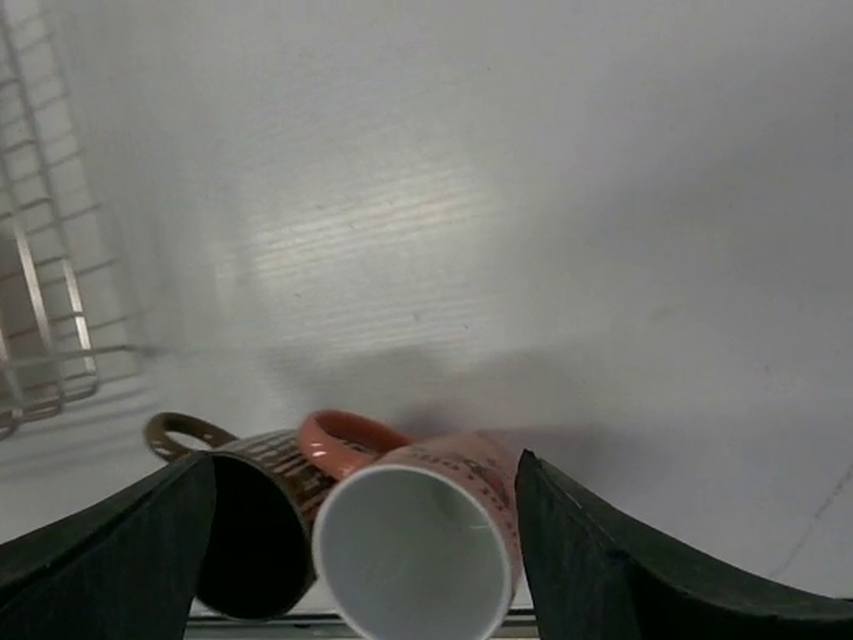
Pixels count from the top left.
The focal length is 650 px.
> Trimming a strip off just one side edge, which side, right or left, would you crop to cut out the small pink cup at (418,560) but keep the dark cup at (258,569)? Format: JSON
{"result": "right"}
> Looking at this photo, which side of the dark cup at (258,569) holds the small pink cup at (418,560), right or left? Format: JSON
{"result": "right"}
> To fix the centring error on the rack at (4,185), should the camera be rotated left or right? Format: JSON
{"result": "left"}
